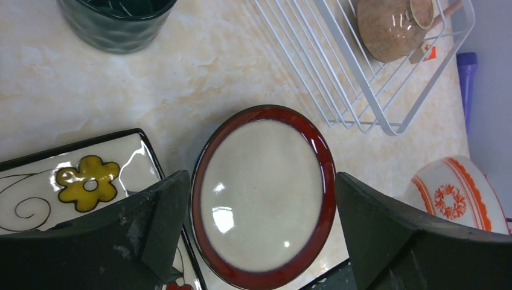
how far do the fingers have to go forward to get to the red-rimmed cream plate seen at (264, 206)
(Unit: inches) The red-rimmed cream plate seen at (264, 206): 2.2 in.
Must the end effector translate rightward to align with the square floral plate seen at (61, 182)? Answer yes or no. no
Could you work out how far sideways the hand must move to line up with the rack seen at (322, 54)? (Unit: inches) For the rack seen at (322, 54): 3.6 in to the right.
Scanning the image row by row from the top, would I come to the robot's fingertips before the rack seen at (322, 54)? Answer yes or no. No.
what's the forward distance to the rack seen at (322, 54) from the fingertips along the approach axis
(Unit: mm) Looks like 266 mm.
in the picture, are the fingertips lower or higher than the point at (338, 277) In the picture, the fingertips appear higher than the point at (338, 277).
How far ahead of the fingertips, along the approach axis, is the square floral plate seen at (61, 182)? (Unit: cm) 3.1 cm from the fingertips.
